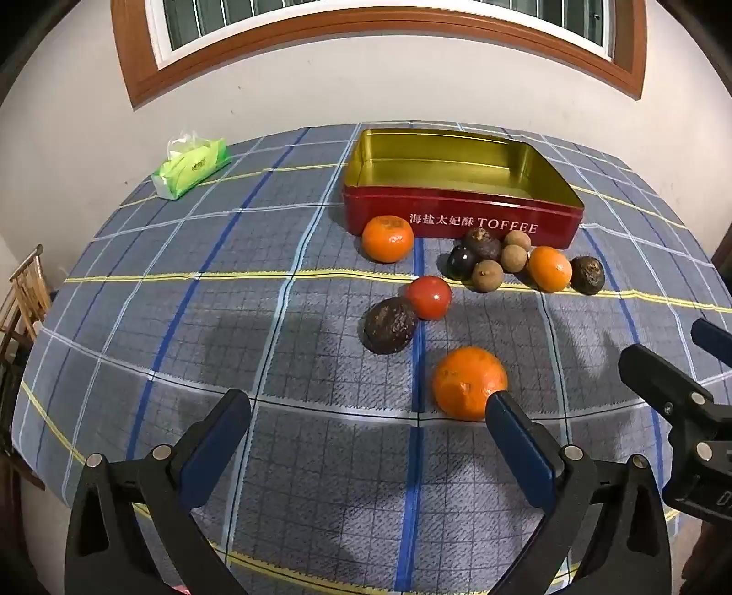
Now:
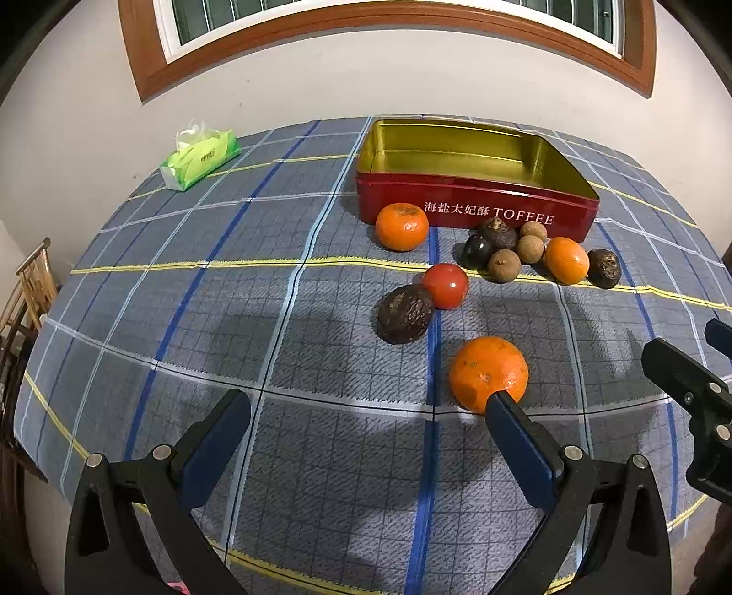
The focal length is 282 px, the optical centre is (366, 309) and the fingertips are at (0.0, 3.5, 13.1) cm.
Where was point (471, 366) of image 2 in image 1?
[452, 375]
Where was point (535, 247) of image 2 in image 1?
[518, 257]
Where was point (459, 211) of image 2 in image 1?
[444, 222]
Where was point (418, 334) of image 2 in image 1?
[403, 345]
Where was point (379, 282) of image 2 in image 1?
[365, 294]
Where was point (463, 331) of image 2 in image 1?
[446, 340]
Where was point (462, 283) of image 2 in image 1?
[445, 294]
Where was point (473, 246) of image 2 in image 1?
[456, 257]
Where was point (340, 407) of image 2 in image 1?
[330, 415]
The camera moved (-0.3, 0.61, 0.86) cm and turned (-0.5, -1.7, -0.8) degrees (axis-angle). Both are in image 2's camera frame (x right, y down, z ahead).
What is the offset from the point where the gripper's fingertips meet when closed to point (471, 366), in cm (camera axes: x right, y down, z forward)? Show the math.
Match in image 1: (452, 375)
Lens distortion: too large to triangulate
Depth ≈ 13.1 cm
Right of the camera ≈ 5.2 cm
Down from the camera ≈ 2.8 cm
Offset = (right, down, depth) - fingertips = (5.2, 2.8, 13.1) - (0.0, 3.5, 13.1) = (5.2, -0.7, 0.0) cm
Between the fingers? no
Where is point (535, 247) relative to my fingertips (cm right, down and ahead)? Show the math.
Match in image 1: (518, 257)
Lens distortion: too large to triangulate
Depth ≈ 18.8 cm
Right of the camera ≈ 13.1 cm
Down from the camera ≈ -4.8 cm
Offset = (right, down, depth) - fingertips = (13.1, -4.8, 18.8) - (0.0, 3.5, 13.1) = (13.1, -8.3, 5.7) cm
Between the fingers? no
